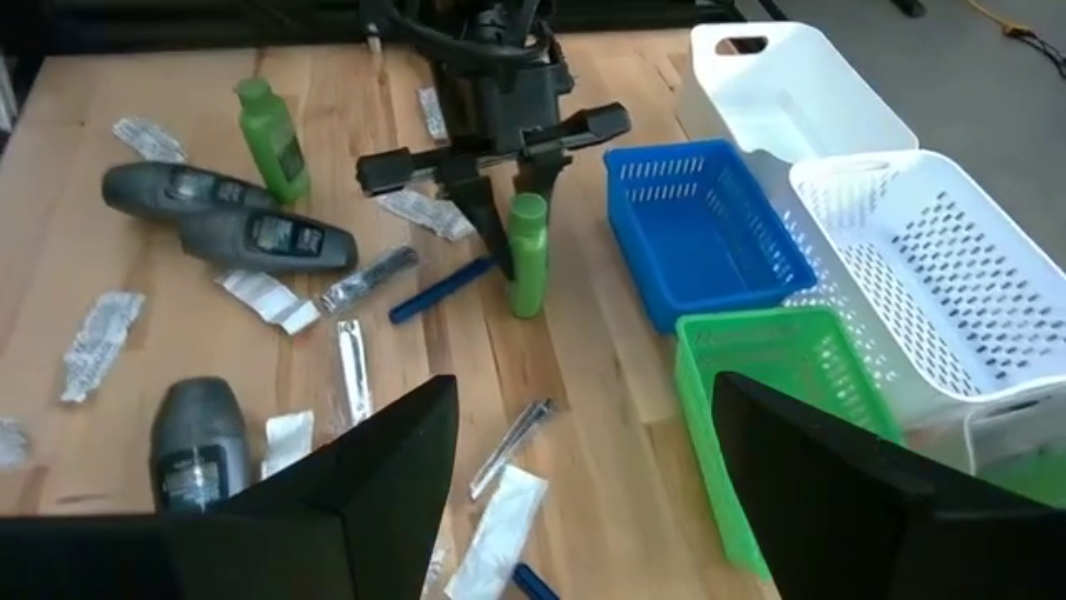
Determine the length of the green bottle near <268, 127>. (Unit: inches) Digits only. Answer: 3.7
How wide should I open the fingers to get around the green bottle near <268, 127>? (Unit: inches) Digits only. Answer: 1.3
In this image, which is closer: the green bottle near <268, 127> or the cap near <527, 222>? Answer: cap
